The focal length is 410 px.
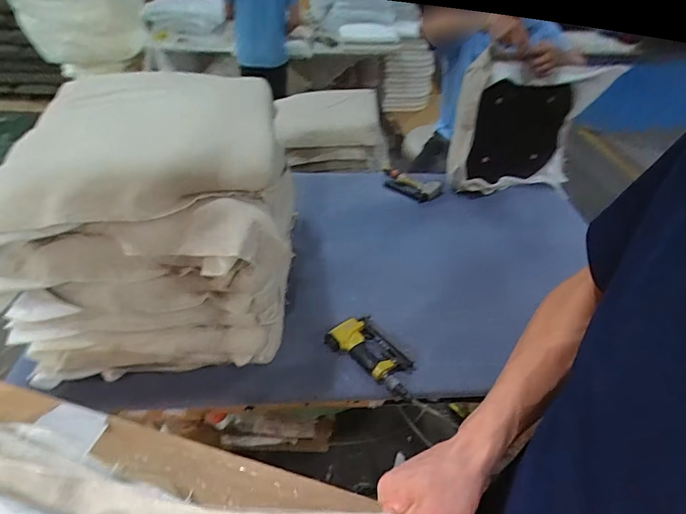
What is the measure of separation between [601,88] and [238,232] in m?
1.45

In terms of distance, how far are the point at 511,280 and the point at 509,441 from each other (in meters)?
1.41

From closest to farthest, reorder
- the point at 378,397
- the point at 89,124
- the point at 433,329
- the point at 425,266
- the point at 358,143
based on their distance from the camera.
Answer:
the point at 378,397, the point at 433,329, the point at 89,124, the point at 425,266, the point at 358,143

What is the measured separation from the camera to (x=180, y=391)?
0.95 metres

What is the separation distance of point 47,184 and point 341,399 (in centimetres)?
73.3

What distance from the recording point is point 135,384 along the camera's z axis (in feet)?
3.05

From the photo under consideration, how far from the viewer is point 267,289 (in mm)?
851

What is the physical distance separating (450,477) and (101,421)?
1.748 feet

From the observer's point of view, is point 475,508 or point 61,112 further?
point 61,112

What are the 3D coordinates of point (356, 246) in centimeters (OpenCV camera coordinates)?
(4.8, -3.6, 146.1)

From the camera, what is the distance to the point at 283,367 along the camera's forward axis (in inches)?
39.59

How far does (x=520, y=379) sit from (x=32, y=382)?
1001mm

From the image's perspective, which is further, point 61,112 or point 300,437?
point 300,437

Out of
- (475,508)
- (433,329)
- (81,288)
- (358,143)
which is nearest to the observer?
(475,508)

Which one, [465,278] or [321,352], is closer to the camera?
[321,352]

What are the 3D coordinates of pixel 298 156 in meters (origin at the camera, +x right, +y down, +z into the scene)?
(-0.224, -0.502, 2.024)

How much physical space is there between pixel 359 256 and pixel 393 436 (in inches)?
30.17

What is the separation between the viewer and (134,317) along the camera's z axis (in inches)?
32.98

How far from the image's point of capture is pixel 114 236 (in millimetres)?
706

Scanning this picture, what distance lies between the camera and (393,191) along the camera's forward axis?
1648mm

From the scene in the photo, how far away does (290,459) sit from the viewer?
1.56 meters

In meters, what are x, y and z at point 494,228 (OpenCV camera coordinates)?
(0.604, -0.112, 1.618)

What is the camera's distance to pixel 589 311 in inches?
14.87
